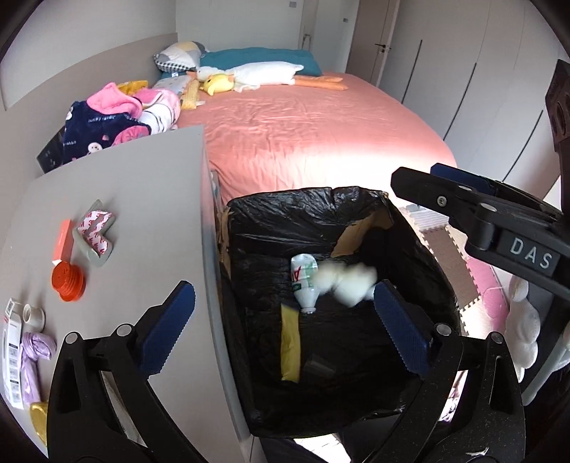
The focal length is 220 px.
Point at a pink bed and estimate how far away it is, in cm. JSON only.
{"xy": [314, 135], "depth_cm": 91.9}
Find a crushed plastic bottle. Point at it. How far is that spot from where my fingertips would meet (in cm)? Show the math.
Where the fingertips would meet: at (286, 284), depth ≈ 13.1 cm
Crushed plastic bottle: at (303, 281), depth ≈ 47.0 cm
Forward = object depth - fingertip depth = 47.0 - 13.1 = 33.9 cm
Right of the fingertips ≈ 3.7 cm
Down from the fingertips ≈ 8.4 cm
Straight-line distance = sqrt(forward^2 + right^2 + down^2) = sqrt(33.9^2 + 3.7^2 + 8.4^2) = 35.1 cm
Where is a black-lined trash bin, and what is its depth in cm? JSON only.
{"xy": [285, 210], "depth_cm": 40.2}
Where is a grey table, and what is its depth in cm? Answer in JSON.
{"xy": [143, 199], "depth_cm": 24.1}
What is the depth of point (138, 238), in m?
0.206
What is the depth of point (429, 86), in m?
1.557
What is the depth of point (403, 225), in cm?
36.2
